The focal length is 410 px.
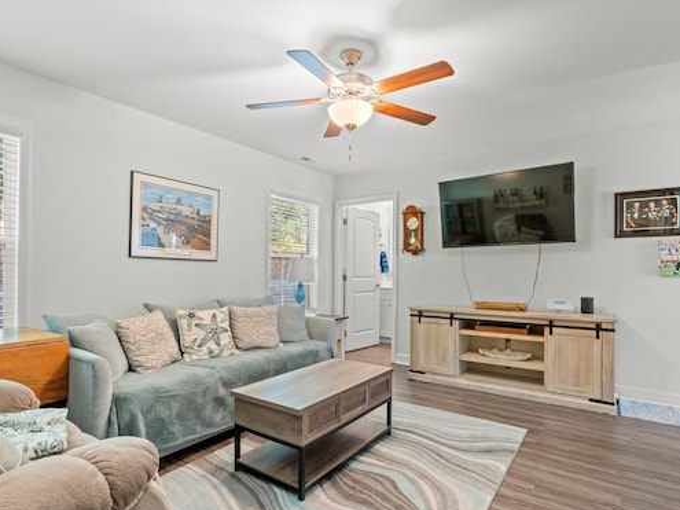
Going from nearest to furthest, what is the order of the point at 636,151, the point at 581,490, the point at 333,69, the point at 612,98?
the point at 581,490 < the point at 333,69 < the point at 612,98 < the point at 636,151

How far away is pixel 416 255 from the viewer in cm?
497

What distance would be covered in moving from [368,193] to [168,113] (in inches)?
106

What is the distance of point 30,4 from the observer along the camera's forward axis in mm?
2046

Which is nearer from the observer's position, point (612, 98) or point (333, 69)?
point (333, 69)

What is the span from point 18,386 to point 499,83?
3300mm

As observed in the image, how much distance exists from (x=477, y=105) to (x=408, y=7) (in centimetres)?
144

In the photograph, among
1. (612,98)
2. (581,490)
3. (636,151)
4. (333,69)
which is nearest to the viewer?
(581,490)

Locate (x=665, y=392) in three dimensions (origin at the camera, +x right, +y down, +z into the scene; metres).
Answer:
(2.78, 1.18, 3.55)

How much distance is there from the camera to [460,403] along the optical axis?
139 inches

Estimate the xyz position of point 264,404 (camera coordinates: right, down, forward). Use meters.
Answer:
(-0.40, 0.80, 2.13)

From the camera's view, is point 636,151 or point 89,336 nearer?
point 89,336

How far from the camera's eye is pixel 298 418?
2021mm

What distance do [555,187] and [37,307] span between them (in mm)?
4308

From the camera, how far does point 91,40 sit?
2.37m

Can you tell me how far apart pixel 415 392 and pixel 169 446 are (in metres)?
2.29

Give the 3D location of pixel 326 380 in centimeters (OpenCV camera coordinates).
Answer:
(-9, 79, 253)

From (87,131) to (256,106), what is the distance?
1497 millimetres

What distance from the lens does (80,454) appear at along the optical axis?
40.9 inches

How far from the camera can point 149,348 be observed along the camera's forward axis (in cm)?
270

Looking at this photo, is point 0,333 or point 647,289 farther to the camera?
point 647,289

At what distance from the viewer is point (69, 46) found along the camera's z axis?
2423 mm

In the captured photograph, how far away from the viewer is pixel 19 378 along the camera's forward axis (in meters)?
2.04
